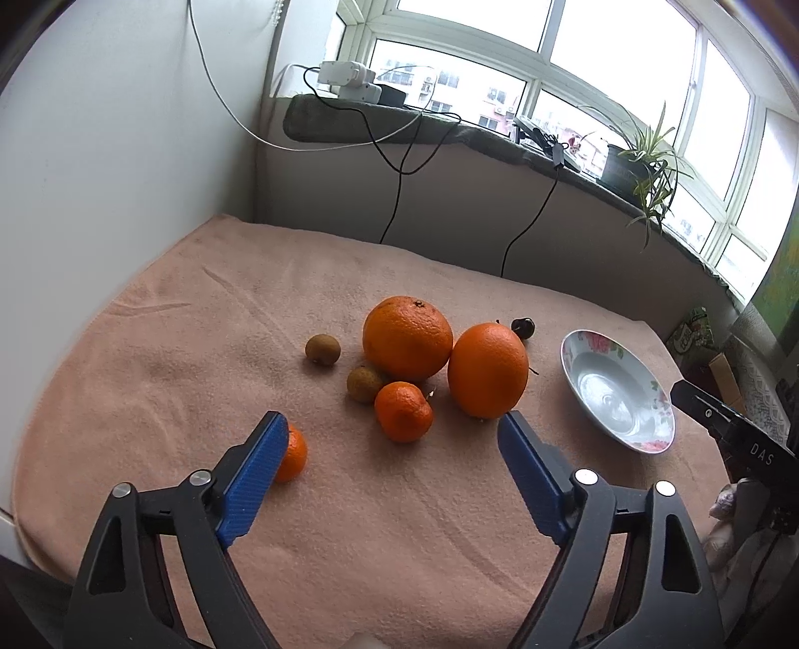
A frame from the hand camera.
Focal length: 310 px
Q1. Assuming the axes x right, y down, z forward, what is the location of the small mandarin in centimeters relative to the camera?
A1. (0.6, 5.0, 18.8)

